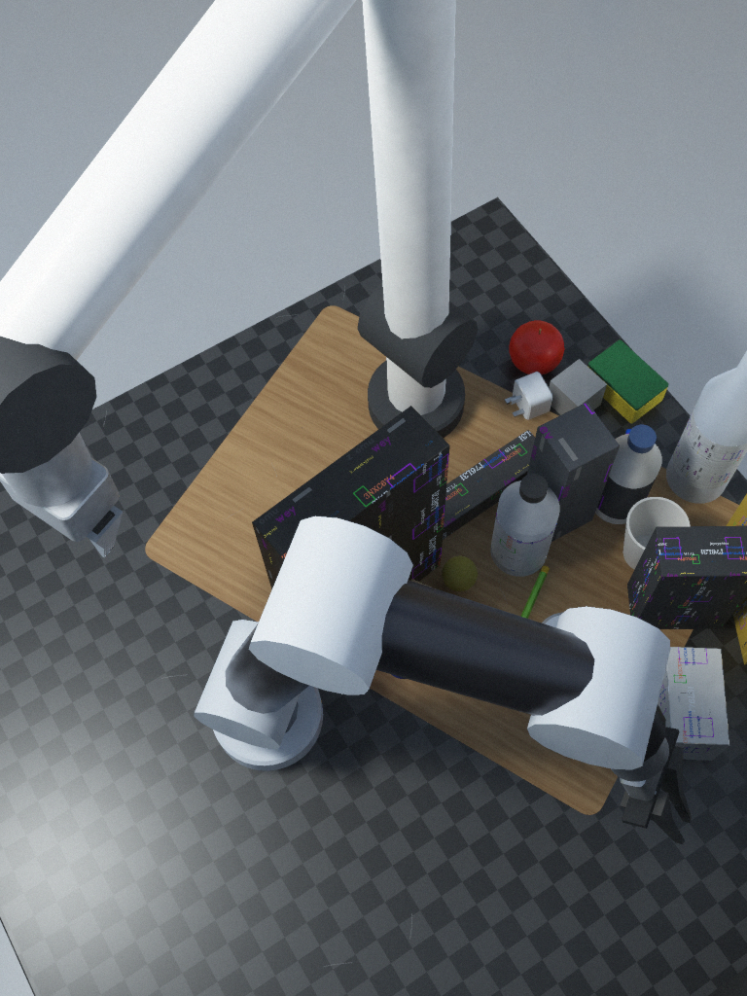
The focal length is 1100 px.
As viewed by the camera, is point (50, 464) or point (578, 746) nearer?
point (50, 464)

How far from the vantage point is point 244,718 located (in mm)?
1102

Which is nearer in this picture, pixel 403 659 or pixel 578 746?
pixel 403 659

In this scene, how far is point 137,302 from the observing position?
2309 mm

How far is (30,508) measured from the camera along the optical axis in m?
0.94

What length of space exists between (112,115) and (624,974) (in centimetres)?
213.5

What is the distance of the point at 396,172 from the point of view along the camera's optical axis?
3.300ft

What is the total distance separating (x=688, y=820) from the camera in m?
1.09

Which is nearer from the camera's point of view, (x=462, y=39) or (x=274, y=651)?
(x=274, y=651)

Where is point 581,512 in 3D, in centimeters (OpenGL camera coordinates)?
(25.0, -1.7, -132.8)

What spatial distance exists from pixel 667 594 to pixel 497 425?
0.35 m

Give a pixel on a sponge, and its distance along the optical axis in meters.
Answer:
(628, 381), 1.420 meters

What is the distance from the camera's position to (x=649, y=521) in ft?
4.39

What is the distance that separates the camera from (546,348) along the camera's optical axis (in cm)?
142.0

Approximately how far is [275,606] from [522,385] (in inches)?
27.32

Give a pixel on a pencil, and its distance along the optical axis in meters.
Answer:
(535, 591), 1.331 meters

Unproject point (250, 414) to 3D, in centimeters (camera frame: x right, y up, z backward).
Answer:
(-16.2, 11.0, -145.8)

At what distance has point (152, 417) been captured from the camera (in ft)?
4.79

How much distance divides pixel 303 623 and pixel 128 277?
0.27 m
